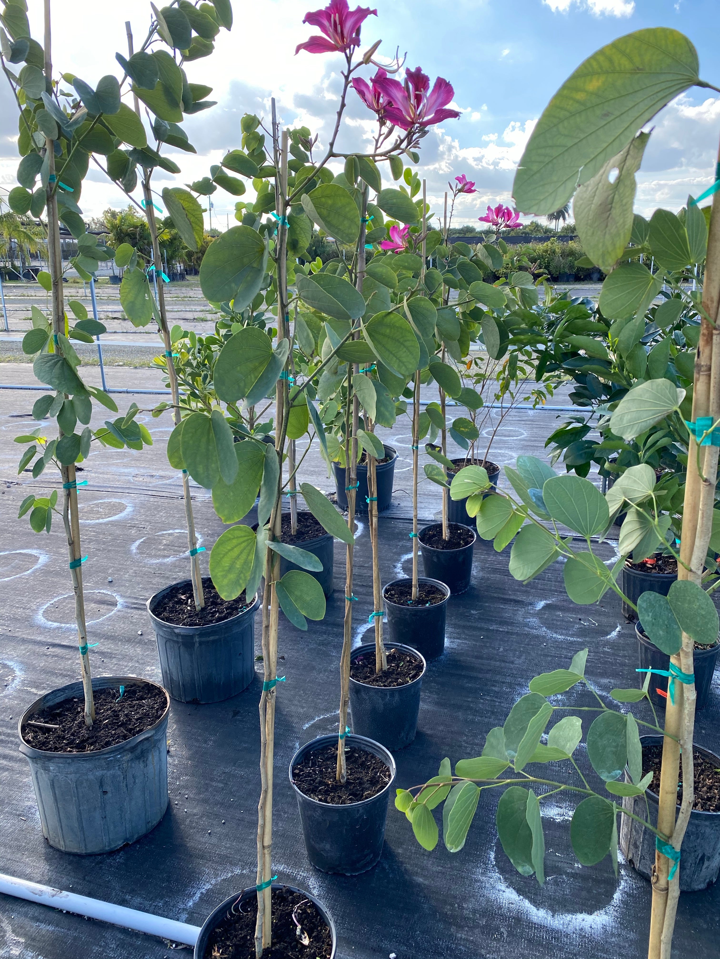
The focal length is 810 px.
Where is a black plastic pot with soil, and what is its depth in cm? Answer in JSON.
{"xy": [98, 762], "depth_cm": 153.6}
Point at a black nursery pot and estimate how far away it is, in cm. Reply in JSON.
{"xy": [346, 822], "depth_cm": 148.7}
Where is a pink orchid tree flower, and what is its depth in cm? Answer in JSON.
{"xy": [417, 100], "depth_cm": 108.9}
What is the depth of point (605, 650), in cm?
226.2
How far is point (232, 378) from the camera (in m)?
0.897
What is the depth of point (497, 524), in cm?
95.9
